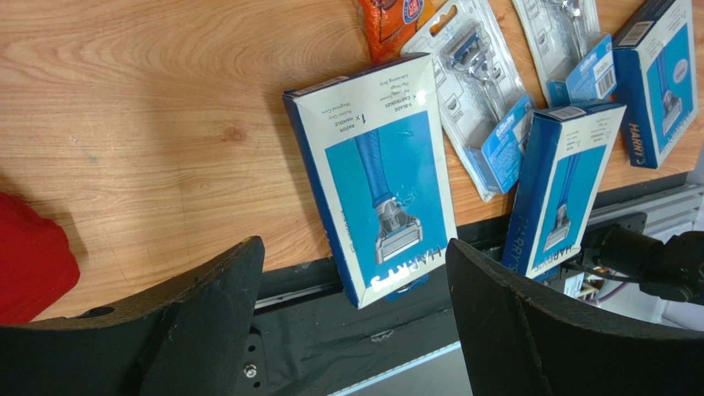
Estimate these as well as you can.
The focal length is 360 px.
Seen from the camera, does reaching the big blue pack at (365, 114) from its left put the hand between the pale blue pack at (575, 130) and the big blue pack at (365, 114)?

no

If a loop walks image rows from top to bottom, which of the orange snack packet at (394, 18) or the pale blue pack at (575, 130) does it hit last?

the pale blue pack

Cropping away the half of the image without the part of the red cloth at (40, 274), which half would be kept, right or left?

left

Using the usual image convention with the origin at the top-left corner, which has a greater row index: the big blue pack at (365, 114) or the orange snack packet at (394, 18)?

the big blue pack

